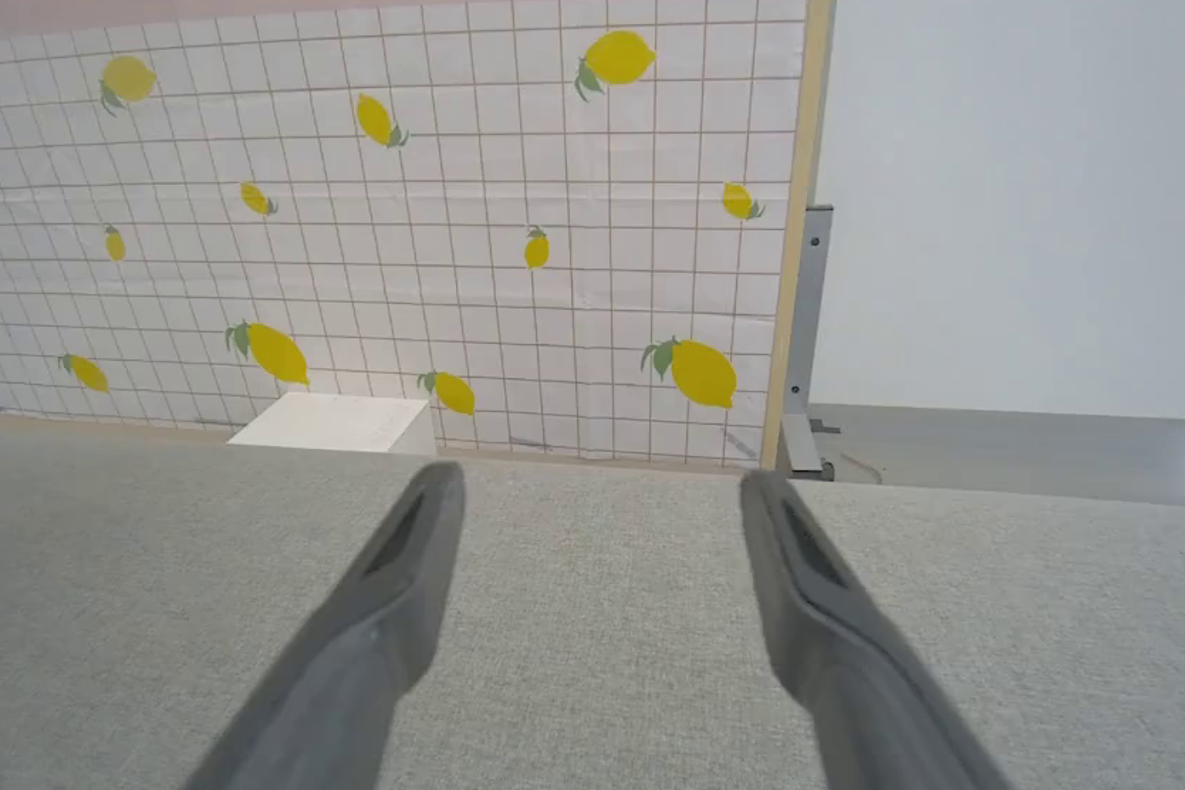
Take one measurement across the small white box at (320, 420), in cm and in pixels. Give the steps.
True size ≈ 24.3 cm
Endpoints: (258, 417), (432, 428)
Apparent size = √((432 - 258)² + (428 - 417)²) = 174 px
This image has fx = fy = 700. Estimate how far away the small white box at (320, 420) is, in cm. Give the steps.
Distance = focal length · true size / apparent size = 700 · 24.3 / 174 = 97.8 cm
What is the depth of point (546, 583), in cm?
30.9
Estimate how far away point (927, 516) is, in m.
0.354
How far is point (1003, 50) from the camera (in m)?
0.802
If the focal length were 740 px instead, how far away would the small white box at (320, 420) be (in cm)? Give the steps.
Distance = focal length · true size / apparent size = 740 · 24.3 / 174 = 103.3 cm
